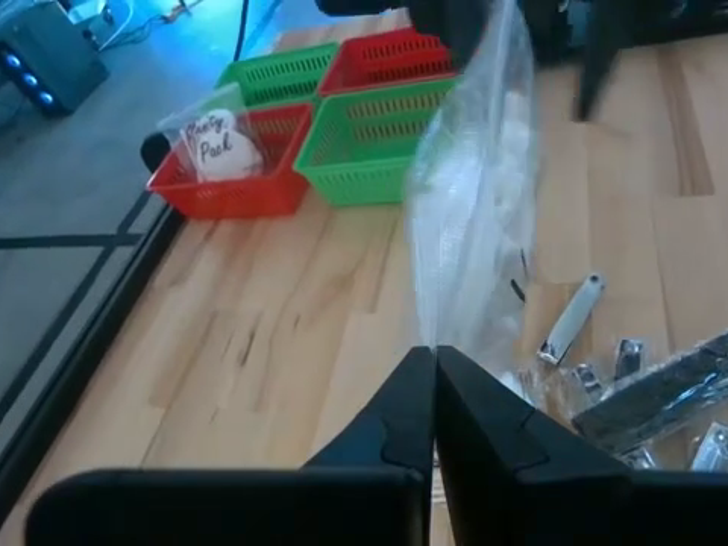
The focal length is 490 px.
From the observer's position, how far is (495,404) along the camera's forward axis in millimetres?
75

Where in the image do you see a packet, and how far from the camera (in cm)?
(216,147), 49.9 cm

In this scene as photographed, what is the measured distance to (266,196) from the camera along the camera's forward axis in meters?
0.467

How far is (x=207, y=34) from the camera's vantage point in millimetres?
3318

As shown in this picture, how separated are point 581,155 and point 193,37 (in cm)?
354.1

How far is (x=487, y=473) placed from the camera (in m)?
0.065

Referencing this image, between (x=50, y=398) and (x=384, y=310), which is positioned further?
(x=50, y=398)

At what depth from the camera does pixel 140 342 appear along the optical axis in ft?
1.453

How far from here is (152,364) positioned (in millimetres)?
421

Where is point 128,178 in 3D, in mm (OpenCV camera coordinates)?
(-1134, -458, 2444)

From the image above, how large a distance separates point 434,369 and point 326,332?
11.59 inches

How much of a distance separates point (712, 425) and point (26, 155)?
3.602 meters

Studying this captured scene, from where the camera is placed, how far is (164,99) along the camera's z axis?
2877mm

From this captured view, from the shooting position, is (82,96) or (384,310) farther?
(82,96)

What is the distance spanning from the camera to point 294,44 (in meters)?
0.743

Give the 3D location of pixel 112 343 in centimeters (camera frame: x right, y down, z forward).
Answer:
(-22.4, 6.3, 45.4)

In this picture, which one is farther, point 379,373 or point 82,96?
point 82,96

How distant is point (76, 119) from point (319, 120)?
127.42 inches
